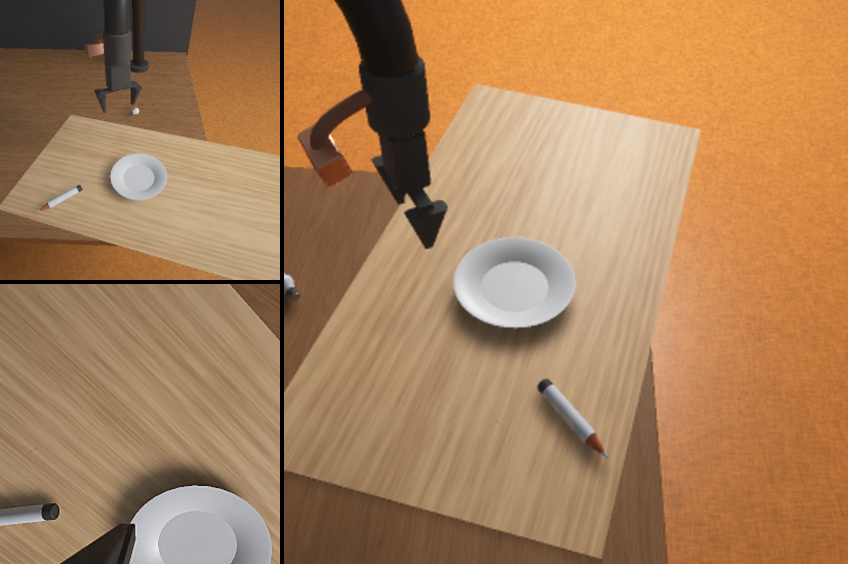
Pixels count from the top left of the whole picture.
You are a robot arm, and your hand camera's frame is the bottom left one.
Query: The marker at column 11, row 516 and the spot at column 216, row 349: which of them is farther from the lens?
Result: the marker at column 11, row 516
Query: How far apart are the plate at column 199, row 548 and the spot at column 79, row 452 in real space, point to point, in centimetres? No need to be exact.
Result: around 15 cm
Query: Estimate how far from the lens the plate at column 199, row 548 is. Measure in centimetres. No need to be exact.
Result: around 27 cm
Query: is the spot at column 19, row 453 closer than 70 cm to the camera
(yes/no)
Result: yes
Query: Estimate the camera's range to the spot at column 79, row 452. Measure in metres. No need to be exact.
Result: around 0.28 m
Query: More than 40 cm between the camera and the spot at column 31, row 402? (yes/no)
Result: no
